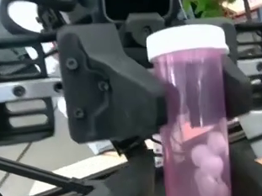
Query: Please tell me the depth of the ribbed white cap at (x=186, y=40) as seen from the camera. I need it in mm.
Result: Around 86 mm.
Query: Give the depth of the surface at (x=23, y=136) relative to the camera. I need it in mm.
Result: It's 163 mm away.
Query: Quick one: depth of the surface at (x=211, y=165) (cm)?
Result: It's roughly 8.5 cm from the lens.
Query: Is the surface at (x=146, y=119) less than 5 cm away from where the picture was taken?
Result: no
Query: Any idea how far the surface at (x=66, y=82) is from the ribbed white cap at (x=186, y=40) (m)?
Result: Somewhere around 0.075 m.
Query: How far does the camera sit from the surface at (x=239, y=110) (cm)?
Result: 9.1 cm from the camera.
